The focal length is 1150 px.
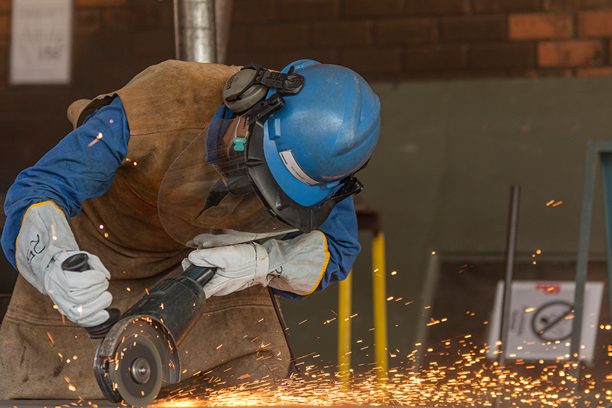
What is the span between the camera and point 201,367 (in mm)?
3258

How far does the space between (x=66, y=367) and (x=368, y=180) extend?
13.5ft

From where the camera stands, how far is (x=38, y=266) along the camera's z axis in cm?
227

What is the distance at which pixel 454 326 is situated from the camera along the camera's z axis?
7176 mm

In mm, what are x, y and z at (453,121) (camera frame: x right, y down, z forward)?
(898, -504, 7000)

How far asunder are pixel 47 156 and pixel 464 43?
4.78 m

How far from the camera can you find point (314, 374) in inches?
298

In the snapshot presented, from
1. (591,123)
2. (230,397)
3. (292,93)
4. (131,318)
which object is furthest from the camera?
(591,123)

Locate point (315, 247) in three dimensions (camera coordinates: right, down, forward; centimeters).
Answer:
(2, 11, 286)

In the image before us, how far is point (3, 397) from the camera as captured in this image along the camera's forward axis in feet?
9.77

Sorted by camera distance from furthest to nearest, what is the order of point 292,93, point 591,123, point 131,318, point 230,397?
point 591,123
point 230,397
point 292,93
point 131,318

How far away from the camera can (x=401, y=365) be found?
282 inches

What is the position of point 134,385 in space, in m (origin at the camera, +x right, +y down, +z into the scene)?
(-0.30, 0.32, 2.02)

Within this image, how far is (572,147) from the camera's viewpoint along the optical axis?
6859 millimetres

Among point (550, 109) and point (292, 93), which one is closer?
point (292, 93)

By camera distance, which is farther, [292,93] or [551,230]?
[551,230]

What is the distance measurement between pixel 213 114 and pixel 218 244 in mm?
329

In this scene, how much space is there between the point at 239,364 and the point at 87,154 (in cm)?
104

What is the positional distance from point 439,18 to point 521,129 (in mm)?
839

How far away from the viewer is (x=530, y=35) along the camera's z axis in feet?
22.7

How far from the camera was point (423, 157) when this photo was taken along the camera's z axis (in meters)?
7.06

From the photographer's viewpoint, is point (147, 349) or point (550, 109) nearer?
point (147, 349)

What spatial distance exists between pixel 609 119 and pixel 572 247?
79 cm
